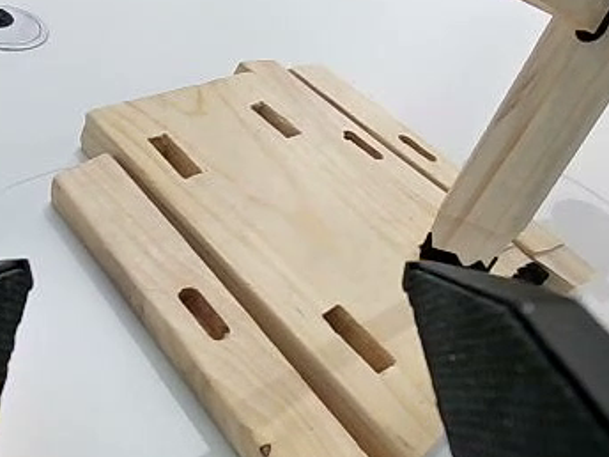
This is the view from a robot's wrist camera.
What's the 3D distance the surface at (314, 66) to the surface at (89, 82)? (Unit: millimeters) 171 mm
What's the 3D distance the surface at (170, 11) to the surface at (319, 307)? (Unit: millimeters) 326 mm
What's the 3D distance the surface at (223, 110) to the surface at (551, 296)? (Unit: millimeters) 281 mm
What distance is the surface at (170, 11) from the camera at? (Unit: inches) 17.8 in
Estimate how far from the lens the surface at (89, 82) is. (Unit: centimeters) 34.5 cm
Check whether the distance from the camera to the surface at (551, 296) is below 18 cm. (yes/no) Yes
